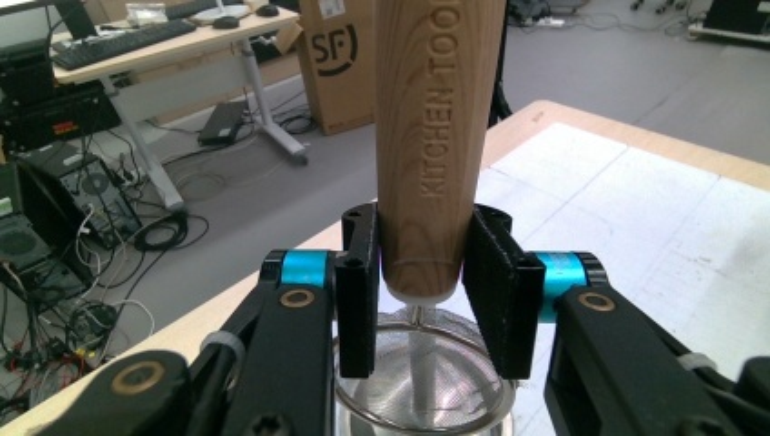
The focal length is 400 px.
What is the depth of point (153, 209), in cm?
165.9
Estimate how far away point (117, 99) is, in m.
1.649
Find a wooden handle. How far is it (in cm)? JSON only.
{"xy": [436, 35], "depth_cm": 7.6}
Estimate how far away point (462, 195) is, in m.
0.093
